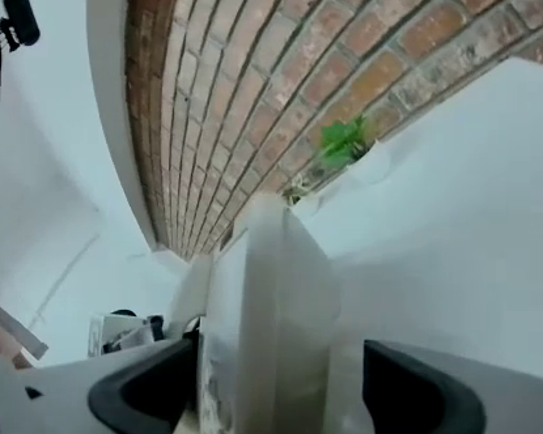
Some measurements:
How much further from the camera does pixel (192, 241) appear to be than pixel (458, 235)? Roughly is fine. -> 1238 mm
Does pixel (165, 277) appear closer to the camera than pixel (170, 92) in this picture? (yes/no) -> no
Of the two, pixel (147, 79) and pixel (353, 171), which is closest to the camera? -> pixel (353, 171)
is the camera less than 200 mm away from pixel (393, 145)
(yes/no) -> no
Pixel (393, 145) and pixel (165, 277): distance? Roughly is fine. -> 2334 mm
How far is pixel (170, 92) away from pixel (192, 241)? Roughly is fine. -> 1035 mm
